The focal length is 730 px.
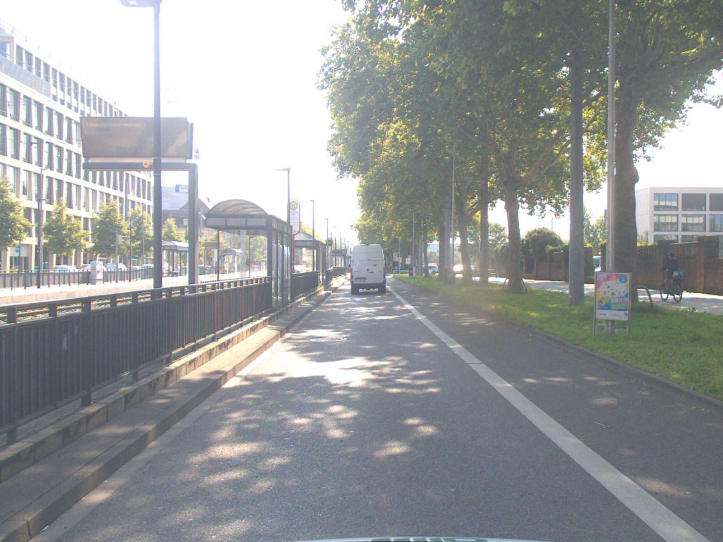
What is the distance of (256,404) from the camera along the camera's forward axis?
8.32 meters

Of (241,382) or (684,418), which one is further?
(241,382)

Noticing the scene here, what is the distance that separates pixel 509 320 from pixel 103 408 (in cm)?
1308

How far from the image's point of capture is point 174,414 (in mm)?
7365

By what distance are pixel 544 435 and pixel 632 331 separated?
29.1ft

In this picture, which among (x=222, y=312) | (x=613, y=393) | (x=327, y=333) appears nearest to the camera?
(x=613, y=393)

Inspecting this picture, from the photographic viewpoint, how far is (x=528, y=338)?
579 inches

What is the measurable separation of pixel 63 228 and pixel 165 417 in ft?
231

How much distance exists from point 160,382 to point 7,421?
3347mm

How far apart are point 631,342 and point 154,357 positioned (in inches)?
321

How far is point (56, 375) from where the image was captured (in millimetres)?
6023

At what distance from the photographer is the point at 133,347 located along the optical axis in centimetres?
804

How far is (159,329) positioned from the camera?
906 centimetres

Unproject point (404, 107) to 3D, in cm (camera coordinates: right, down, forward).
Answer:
(180, -653, 3054)

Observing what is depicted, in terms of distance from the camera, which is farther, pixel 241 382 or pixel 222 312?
pixel 222 312

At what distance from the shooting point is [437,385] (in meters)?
9.43

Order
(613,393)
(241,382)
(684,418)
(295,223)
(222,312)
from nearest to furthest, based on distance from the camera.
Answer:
(684,418)
(613,393)
(241,382)
(222,312)
(295,223)

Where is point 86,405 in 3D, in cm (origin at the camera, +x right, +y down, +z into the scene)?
(-247, 115, 667)

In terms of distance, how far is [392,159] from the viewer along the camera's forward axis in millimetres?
49616

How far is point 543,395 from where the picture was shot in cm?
848

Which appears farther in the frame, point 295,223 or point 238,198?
point 295,223

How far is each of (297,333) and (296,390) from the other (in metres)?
8.42

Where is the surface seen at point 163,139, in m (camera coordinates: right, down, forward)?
(-3.10, -1.96, 11.55)
